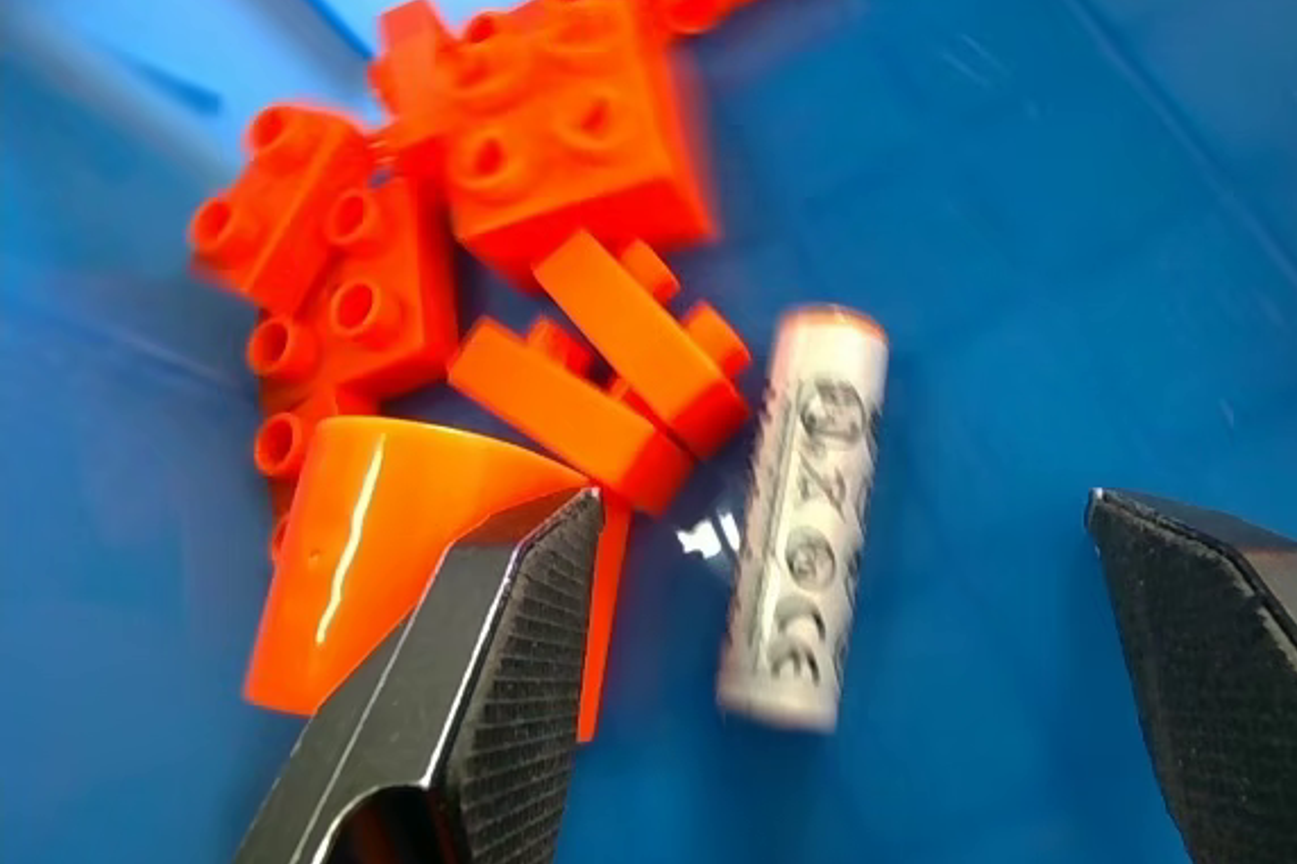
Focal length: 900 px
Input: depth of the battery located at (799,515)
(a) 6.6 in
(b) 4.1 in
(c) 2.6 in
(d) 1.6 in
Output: (b)
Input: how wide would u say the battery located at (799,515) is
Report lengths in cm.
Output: 1.4 cm
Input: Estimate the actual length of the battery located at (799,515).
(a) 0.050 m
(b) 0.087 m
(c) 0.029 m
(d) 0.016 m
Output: (a)
